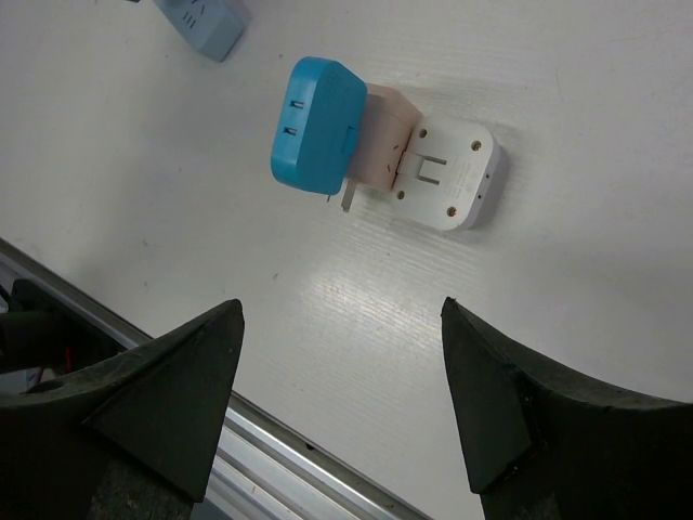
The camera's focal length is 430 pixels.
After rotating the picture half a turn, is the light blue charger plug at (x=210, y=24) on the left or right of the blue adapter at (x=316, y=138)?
right
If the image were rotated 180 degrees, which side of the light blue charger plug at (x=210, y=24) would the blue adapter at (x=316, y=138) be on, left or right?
left
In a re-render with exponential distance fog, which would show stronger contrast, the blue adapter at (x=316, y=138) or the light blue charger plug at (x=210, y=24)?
the blue adapter
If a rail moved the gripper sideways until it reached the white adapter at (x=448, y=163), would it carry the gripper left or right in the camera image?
right
